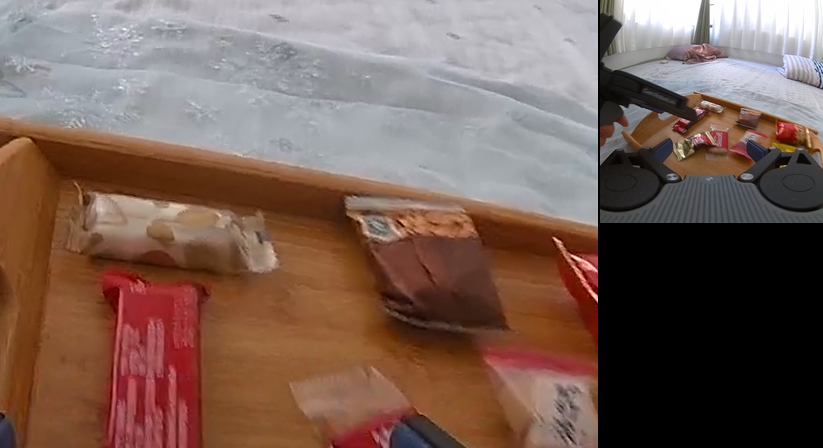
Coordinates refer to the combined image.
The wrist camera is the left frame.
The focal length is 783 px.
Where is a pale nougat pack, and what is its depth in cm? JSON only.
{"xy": [170, 228], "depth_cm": 27.3}
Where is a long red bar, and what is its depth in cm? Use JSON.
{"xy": [150, 403], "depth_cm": 21.2}
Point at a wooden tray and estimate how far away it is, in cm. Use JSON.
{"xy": [3, 248], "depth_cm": 24.3}
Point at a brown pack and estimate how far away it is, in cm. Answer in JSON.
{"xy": [433, 265], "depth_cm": 29.0}
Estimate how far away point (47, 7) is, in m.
0.44
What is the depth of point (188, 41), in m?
0.43
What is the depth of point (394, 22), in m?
0.57
